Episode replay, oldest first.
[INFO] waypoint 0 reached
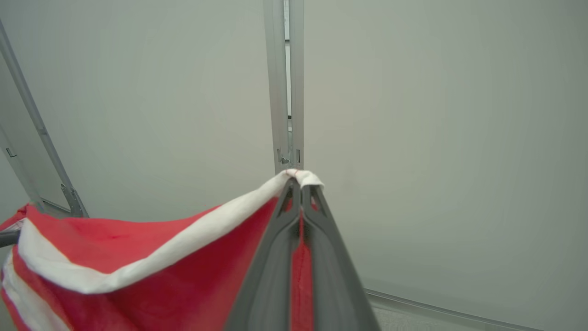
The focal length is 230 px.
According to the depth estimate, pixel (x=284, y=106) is 47.2 centimeters from the camera.
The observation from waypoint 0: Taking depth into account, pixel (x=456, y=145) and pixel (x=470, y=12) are 20.7 centimeters apart.
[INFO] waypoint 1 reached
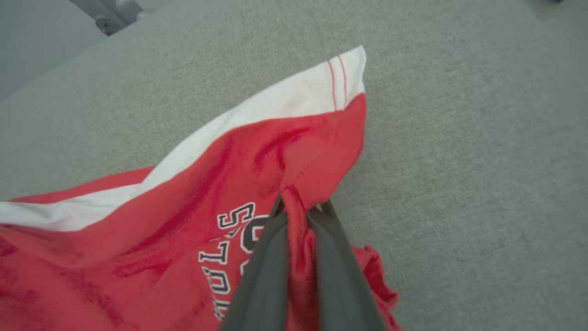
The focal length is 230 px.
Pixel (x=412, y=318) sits 12.5 centimeters from the camera.
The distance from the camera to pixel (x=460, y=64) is 14.8 centimeters.
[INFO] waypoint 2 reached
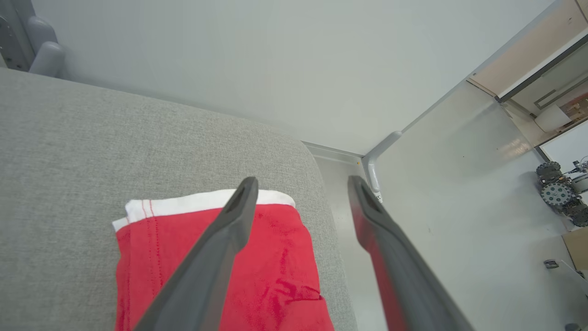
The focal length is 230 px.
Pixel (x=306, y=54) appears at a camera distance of 43.1 centimeters.
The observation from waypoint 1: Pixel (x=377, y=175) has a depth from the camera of 14.1 centimeters.
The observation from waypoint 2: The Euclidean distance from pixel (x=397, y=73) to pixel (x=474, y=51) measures 16.0 centimeters.
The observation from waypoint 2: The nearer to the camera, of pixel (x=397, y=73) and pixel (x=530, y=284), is pixel (x=397, y=73).
